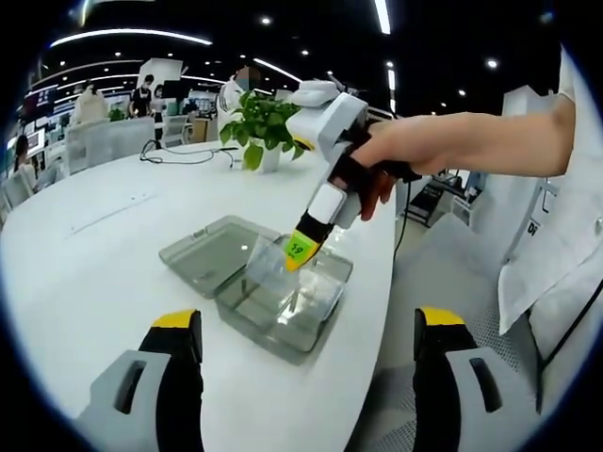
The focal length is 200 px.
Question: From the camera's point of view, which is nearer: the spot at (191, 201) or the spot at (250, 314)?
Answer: The spot at (250, 314)

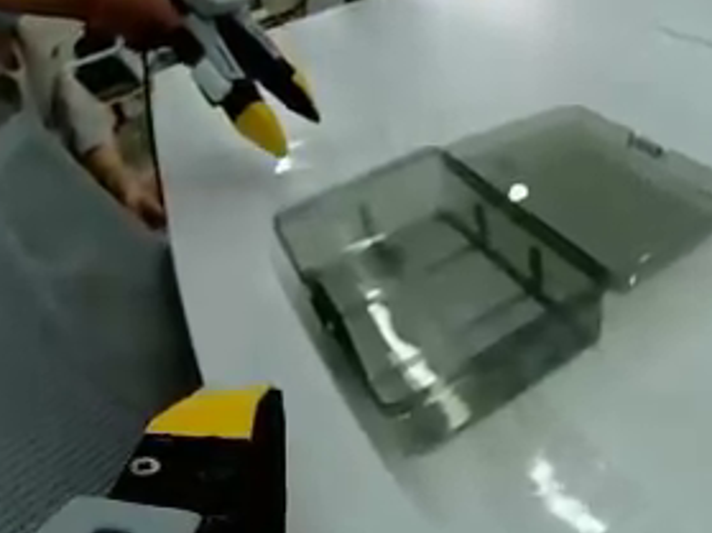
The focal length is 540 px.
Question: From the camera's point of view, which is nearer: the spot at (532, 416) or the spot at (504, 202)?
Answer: The spot at (532, 416)

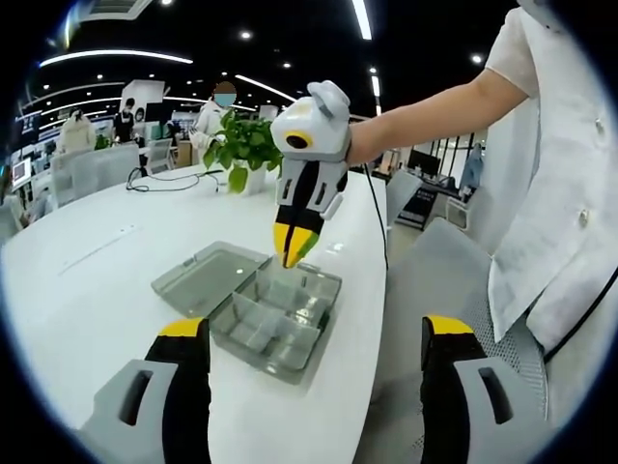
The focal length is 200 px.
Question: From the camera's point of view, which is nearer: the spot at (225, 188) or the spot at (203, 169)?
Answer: The spot at (225, 188)

